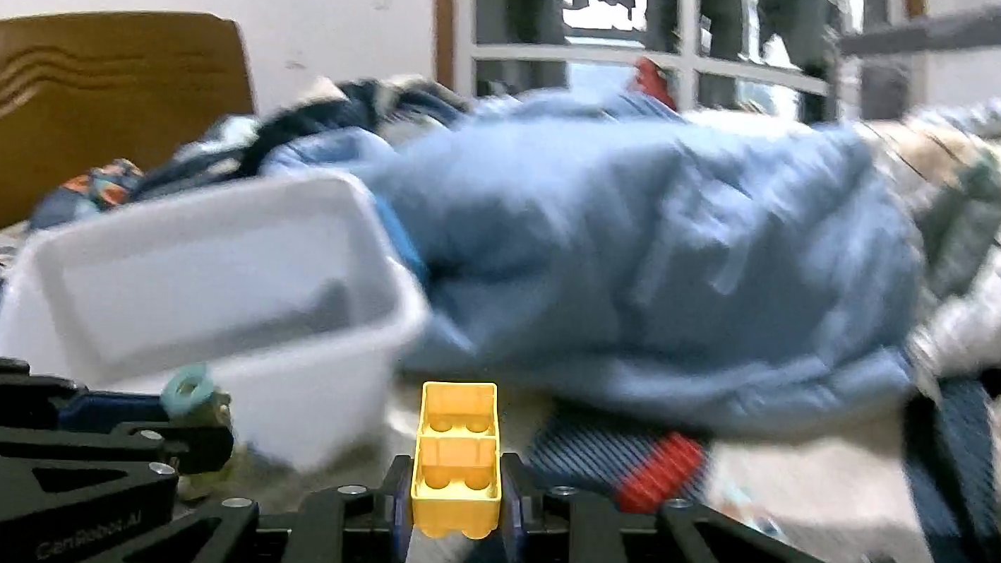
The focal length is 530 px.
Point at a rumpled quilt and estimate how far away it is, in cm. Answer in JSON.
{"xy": [639, 265], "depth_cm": 35.5}
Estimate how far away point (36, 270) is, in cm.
29.8
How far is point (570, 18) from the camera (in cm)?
219.6
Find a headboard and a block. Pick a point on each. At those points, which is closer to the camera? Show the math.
Headboard: pixel (60, 96), depth ≈ 99.4 cm
Block: pixel (459, 460), depth ≈ 13.1 cm
Depths: 13.1 < 99.4
Closer to the camera: block
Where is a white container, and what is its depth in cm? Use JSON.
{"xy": [194, 294], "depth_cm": 39.4}
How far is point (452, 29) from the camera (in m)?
2.140
